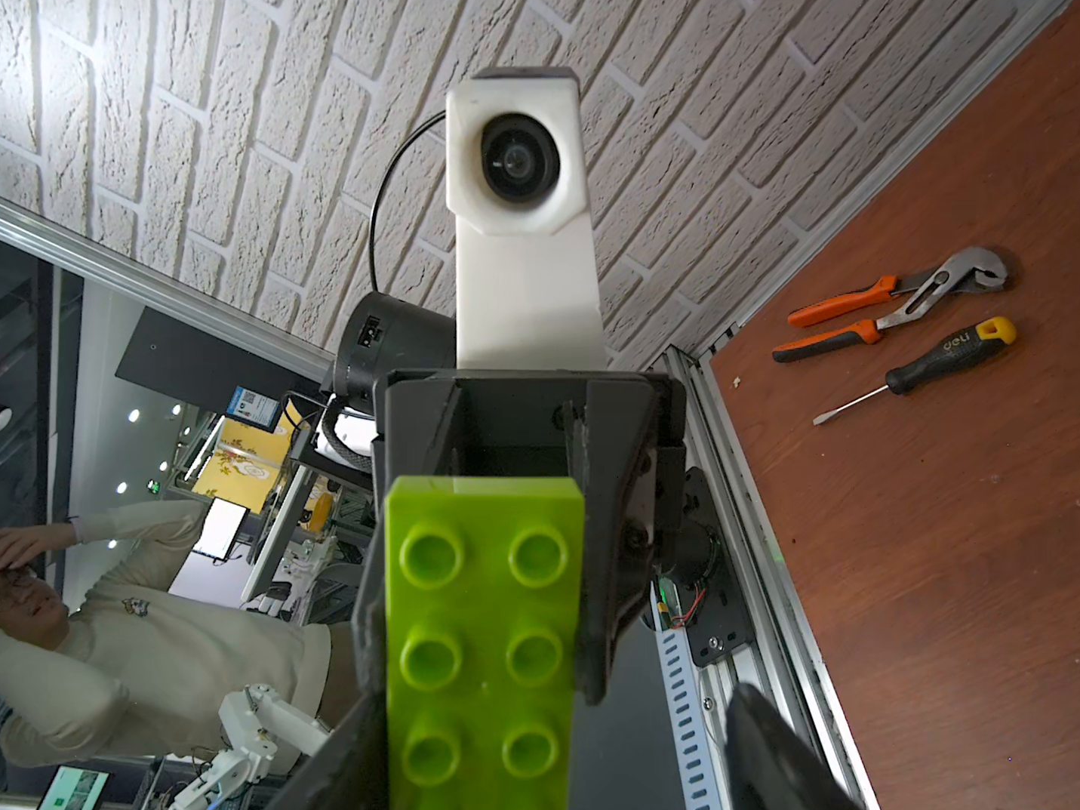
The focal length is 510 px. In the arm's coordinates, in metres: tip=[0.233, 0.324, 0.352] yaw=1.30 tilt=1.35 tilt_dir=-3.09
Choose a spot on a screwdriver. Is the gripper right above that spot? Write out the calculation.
Screwdriver: at (916, 371)
Going straight down, the gripper lands at: (568, 717)
Error right in the image ≈ 0.021 m
Error up in the image ≈ 0.282 m
Image right, in the arm's axes = (cos(yaw), sin(yaw)) = (cos(1.30), sin(1.30)) = (0.267, 0.964)
Image up, in the arm's axes = (-sin(yaw), cos(yaw)) = (-0.964, 0.267)
Move = error right × image right + error up × image up = 0.021 × (0.267, 0.964) + 0.282 × (-0.964, 0.267) = (-0.266, 0.096) m
Target = tip + move = (0.233, 0.324) + (-0.266, 0.096) = (-0.033, 0.420) m
Length of the move = √((-0.266)² + 0.096²) = 0.283 m
Lined up (within 0.02 m)? 0.283 ≥ 0.02, so no
